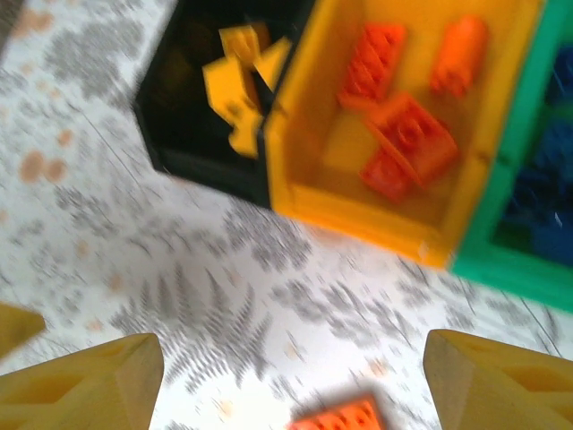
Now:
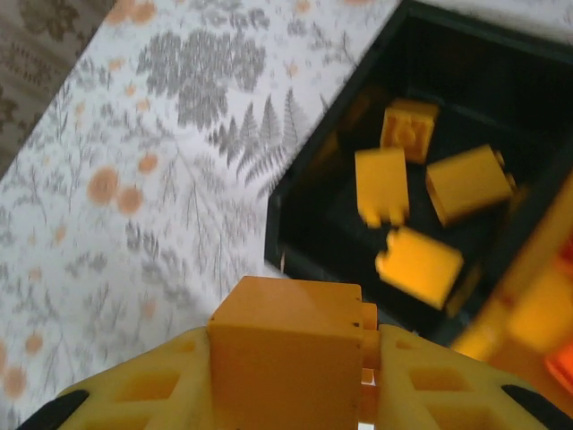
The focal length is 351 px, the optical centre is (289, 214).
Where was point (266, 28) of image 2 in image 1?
[140, 6]
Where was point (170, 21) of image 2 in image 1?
[65, 22]
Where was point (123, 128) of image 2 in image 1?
[40, 116]
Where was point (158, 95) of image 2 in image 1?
[64, 82]
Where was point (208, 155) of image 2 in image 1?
[110, 116]
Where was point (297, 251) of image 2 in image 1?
[169, 147]
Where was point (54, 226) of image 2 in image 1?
out of view
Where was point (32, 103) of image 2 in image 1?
out of view
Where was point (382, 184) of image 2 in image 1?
[225, 84]
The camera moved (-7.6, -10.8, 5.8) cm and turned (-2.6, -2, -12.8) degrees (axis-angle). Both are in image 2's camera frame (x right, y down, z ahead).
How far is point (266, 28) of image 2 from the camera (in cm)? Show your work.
In image 1: (140, 6)
Lens distortion: small
Without the rotation = (140, 6) rotated by (2.6, 2, 12.8) degrees = (202, -41)
Parallax in y = -41 - 28 = -69 px
Pixels from centre = -41 - 214 = -255 px
Depth = (focal length * move down - pixels from centre * move ahead) / parallax = (351 * (-10.8) - (-255) * 5.8) / (-69) = (-3790.8 - (-1479)) / (-69) = -2311.8 / (-69) = 33.5 cm
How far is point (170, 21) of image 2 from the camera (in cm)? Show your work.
In image 1: (65, 22)
Lens distortion: small
Without the rotation = (65, 22) rotated by (2.6, 2, 12.8) degrees = (125, -40)
Parallax in y = -40 - 21 = -61 px
Pixels from centre = -40 - 214 = -254 px
Depth = (focal length * move down - pixels from centre * move ahead) / parallax = (351 * (-10.8) - (-254) * 5.8) / (-61) = (-3790.8 - (-1473.2)) / (-61) = -2317.6 / (-61) = 38.0 cm
